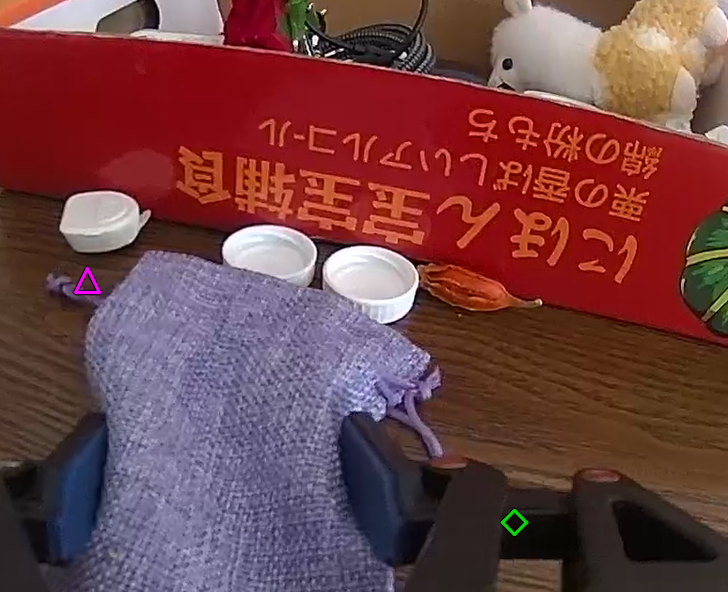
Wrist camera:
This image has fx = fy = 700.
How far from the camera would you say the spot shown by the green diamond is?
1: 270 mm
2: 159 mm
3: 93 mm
3
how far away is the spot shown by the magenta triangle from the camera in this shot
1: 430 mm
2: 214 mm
2
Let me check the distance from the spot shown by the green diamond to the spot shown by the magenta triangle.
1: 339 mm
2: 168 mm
2
